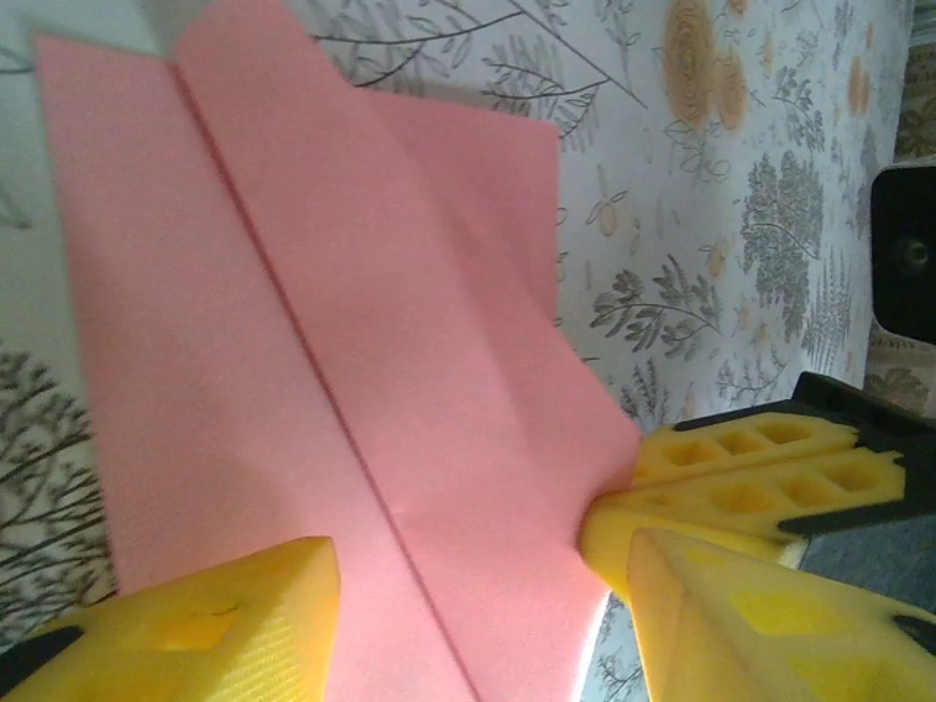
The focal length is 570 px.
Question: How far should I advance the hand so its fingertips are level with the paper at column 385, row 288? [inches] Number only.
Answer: 1.2

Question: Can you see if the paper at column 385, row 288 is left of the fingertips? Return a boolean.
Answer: true

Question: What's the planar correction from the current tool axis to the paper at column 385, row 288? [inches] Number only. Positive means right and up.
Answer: -0.7, 1.4

